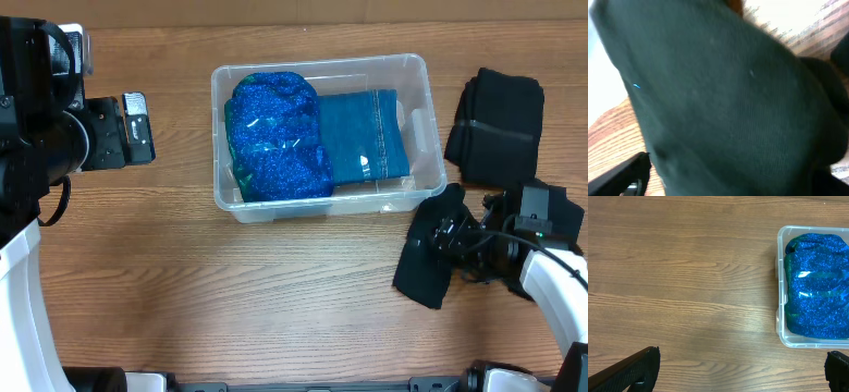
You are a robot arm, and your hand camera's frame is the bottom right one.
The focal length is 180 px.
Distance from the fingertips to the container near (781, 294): 314 millimetres.
